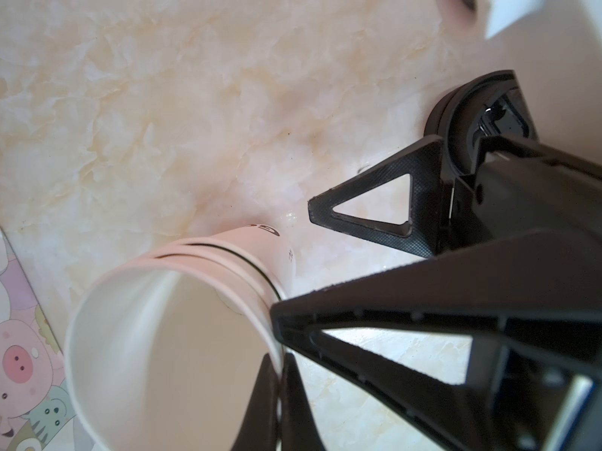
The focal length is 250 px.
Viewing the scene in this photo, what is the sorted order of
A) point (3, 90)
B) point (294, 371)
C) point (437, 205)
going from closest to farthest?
point (294, 371), point (437, 205), point (3, 90)

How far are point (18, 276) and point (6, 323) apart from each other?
0.127 ft

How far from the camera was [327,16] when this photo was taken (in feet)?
0.74

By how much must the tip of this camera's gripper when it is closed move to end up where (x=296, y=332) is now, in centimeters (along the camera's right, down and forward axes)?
(0.7, -1.6, -1.1)

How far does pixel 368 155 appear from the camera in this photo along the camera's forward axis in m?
0.24

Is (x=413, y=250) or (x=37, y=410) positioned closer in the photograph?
(x=413, y=250)

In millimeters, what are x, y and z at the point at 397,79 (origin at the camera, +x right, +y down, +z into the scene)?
(87, -126, 240)

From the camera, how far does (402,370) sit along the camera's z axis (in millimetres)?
84

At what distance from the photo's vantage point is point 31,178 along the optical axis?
0.20m

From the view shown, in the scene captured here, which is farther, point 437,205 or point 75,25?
point 75,25

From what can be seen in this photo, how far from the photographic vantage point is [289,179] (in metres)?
0.23

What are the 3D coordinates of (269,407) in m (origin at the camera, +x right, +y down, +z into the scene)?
(-0.009, 0.046, 0.068)

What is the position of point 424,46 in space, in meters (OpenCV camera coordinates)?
(0.112, -0.153, 0.240)

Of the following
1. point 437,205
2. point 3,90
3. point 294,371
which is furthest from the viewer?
point 3,90

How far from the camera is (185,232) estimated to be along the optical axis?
22.6cm

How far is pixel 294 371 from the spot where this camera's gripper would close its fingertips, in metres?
0.01

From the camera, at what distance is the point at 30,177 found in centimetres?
20.1

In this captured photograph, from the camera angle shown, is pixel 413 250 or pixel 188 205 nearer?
pixel 413 250

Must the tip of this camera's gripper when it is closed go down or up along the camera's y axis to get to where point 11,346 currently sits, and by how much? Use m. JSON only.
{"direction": "down", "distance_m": 0.043}

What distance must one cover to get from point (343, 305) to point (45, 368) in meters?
0.29

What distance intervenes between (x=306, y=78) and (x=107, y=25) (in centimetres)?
17.6

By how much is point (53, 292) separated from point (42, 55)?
7.74 inches

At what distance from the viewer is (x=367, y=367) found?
8.3cm

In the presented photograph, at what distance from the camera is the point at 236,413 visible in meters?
0.12

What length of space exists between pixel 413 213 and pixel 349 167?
4.35 inches

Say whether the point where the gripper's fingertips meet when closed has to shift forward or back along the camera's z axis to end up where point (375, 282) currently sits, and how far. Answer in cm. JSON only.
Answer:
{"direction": "back", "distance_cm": 2.4}

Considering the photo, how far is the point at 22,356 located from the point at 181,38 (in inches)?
11.25
